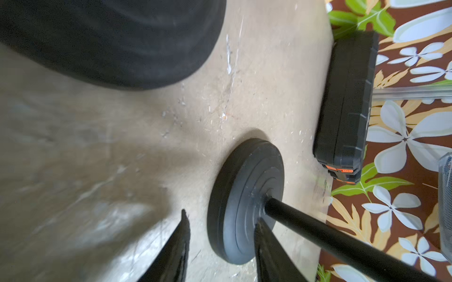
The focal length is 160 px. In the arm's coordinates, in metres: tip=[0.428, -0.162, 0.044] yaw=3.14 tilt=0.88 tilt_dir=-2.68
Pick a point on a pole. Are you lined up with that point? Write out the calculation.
Pole: pixel (342, 241)
Spot straight below the gripper: (194, 209)
Gap right in the picture ≈ 0.059 m
Gap up in the picture ≈ -0.015 m
Picture right, in the arm's axes = (cos(yaw), sin(yaw)) = (cos(3.14), sin(3.14)) = (-1.000, 0.002)
Picture up, in the arm's axes = (-sin(yaw), cos(yaw)) = (-0.002, -1.000)
Move = gap right × picture right + gap up × picture up = 0.059 × (-1.000, 0.002) + (-0.015) × (-0.002, -1.000) = (-0.059, 0.015) m
Target = tip + move = (0.428, -0.162) + (-0.059, 0.015) = (0.369, -0.147) m
Distance to move = √((-0.059)² + 0.015²) = 0.061 m
Lined up (within 0.02 m)? 0.061 ≥ 0.02, so no
